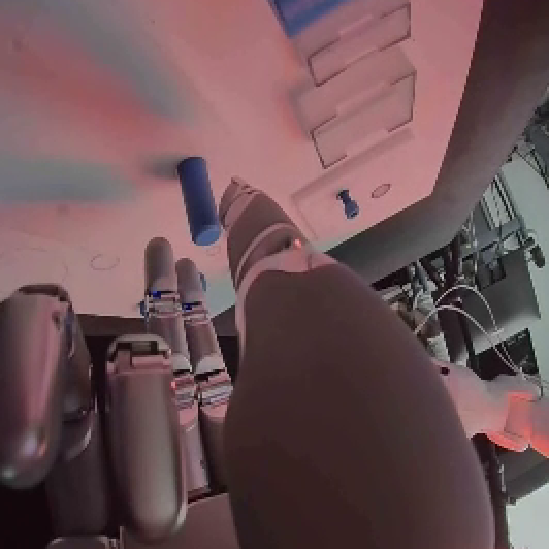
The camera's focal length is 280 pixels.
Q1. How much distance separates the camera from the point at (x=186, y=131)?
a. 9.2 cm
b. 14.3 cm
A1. b

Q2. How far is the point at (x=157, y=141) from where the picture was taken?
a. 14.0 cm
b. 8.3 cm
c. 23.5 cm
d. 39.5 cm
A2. a

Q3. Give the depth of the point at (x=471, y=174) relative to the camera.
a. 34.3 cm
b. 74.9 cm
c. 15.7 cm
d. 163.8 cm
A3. a

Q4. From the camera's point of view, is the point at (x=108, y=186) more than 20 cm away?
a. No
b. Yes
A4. a

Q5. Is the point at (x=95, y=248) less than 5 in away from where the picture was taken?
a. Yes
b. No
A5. b

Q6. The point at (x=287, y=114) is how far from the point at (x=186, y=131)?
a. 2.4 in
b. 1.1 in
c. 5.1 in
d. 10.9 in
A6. a

